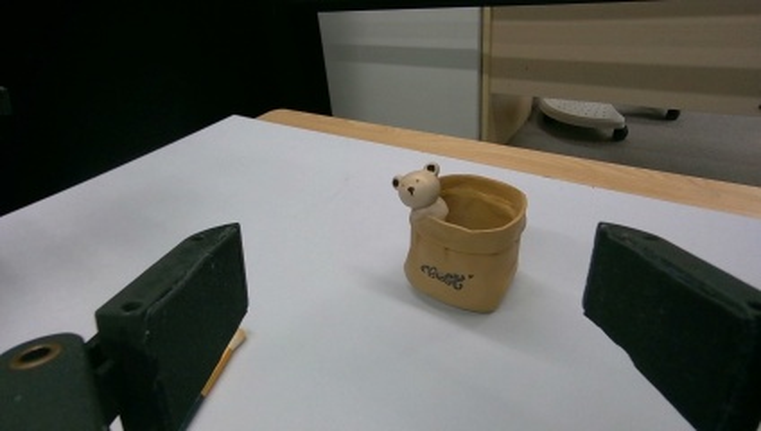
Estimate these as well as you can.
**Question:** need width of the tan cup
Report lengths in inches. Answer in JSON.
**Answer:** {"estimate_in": 2.8}

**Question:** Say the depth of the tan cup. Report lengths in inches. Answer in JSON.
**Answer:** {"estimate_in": 10.1}

